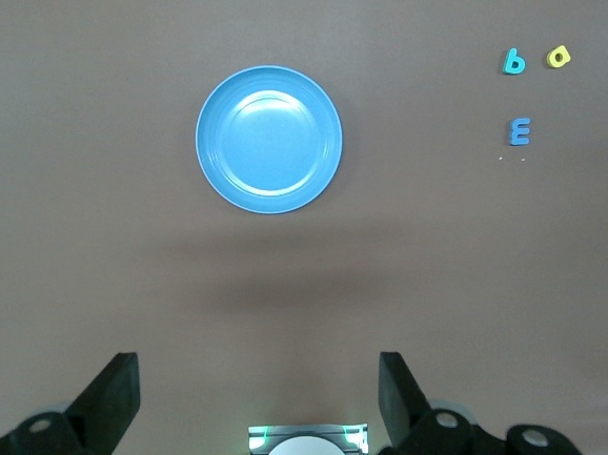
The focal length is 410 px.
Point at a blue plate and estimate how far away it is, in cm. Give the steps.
Location: (267, 126)
Edge pixels: (268, 66), (268, 212)
Size in the image = 212 - 66 = 146 px
Real size ≈ 19.7 cm
Depth = focal length · real size / size in the image = 410 · 19.7 / 146 = 55.3 cm
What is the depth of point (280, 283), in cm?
61.1
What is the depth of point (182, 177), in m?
0.583
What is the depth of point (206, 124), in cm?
55.2
